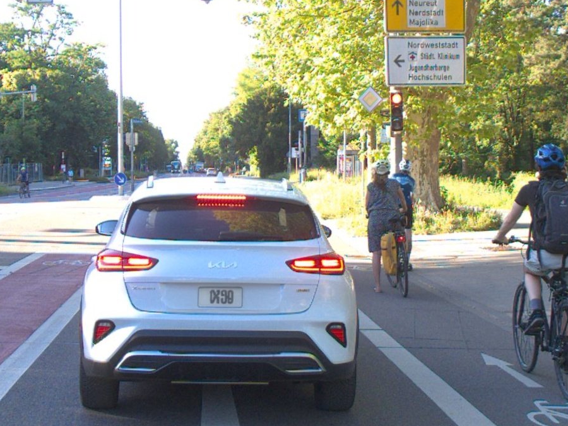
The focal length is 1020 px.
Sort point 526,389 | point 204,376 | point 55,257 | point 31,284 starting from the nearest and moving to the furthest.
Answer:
1. point 204,376
2. point 526,389
3. point 31,284
4. point 55,257

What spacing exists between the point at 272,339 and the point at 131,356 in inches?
33.8

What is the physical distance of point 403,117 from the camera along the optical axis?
2621 cm

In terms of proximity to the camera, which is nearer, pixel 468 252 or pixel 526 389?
pixel 526 389

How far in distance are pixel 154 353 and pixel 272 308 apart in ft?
2.46

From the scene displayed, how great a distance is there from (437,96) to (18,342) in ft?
59.9

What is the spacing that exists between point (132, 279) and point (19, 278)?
29.1 feet

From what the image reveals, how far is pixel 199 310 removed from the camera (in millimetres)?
6087

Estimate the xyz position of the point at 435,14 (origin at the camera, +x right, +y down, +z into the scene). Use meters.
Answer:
(3.31, -4.15, 22.41)

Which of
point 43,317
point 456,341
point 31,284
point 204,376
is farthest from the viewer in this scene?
point 31,284

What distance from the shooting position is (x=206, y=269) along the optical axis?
20.0ft

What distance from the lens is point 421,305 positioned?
40.6 ft

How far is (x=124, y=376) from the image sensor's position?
6.13 m

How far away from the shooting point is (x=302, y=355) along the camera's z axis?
20.1 ft

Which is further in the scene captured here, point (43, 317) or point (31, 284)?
point (31, 284)

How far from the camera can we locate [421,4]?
22340mm

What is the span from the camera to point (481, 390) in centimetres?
756

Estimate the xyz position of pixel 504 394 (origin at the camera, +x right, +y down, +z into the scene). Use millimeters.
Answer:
(1590, 1252, 7505)

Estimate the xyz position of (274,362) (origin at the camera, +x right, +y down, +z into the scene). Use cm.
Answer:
(-6, 84, 605)

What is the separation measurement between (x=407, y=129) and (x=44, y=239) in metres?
9.14

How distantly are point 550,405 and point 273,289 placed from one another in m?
2.34

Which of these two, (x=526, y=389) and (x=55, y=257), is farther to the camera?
(x=55, y=257)

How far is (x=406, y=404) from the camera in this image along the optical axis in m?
7.06
